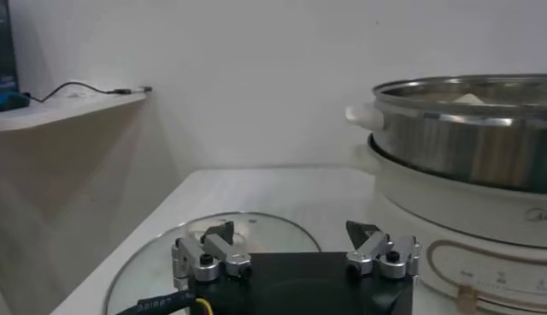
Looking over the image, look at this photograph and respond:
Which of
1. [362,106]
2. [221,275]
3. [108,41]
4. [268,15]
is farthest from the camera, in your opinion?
[108,41]

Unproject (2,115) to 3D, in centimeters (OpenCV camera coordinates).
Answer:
(-43.2, -7.5, 44.5)

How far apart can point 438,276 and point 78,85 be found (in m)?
0.824

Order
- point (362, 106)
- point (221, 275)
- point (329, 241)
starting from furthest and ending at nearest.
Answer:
point (329, 241) > point (362, 106) > point (221, 275)

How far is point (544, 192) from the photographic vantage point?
23.1 centimetres

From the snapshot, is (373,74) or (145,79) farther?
(145,79)

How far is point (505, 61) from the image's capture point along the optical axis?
58.2 centimetres

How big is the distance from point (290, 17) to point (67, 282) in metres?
1.130

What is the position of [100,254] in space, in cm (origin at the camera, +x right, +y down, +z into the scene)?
(-57.2, 30.4, 92.3)

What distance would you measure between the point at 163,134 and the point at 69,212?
0.435 metres

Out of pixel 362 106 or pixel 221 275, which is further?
pixel 362 106

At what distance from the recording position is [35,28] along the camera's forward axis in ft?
2.255

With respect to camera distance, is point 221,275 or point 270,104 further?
point 270,104

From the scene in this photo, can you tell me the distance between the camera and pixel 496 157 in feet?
0.792

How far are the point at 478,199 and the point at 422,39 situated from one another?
46.0 cm

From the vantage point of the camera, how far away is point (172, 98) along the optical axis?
709mm

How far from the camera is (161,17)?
64.4 cm

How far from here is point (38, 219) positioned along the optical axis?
899mm

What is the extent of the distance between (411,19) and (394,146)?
0.408 metres

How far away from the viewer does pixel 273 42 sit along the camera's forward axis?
0.634 meters

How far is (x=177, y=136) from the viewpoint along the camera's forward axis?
0.744 meters

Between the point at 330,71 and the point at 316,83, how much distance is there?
0.131 feet

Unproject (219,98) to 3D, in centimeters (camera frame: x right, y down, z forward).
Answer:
(-13.4, -15.8, 69.5)
